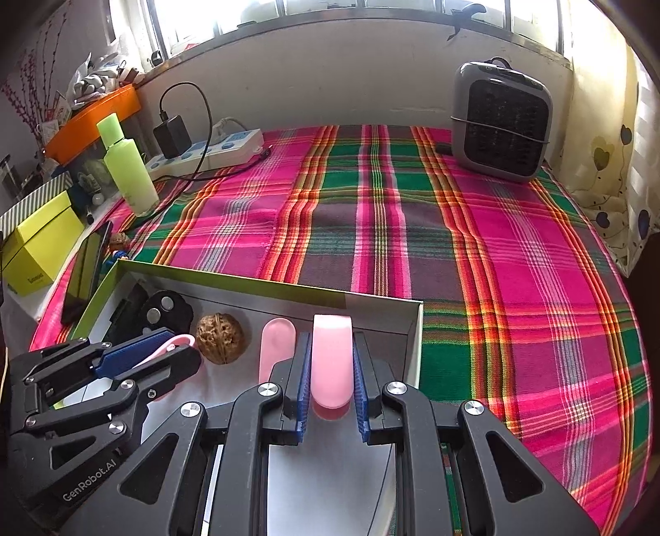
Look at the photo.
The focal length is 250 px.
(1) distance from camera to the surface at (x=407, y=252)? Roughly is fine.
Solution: 18 cm.
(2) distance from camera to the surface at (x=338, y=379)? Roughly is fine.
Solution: 10 cm.
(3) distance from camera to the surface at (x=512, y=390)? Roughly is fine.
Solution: 11 cm.
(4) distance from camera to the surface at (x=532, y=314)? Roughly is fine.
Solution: 13 cm.
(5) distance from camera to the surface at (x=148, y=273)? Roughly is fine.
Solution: 17 cm.
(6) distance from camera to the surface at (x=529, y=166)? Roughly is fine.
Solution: 19 cm.
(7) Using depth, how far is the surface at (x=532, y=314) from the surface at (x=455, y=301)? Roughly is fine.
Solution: 6 cm.
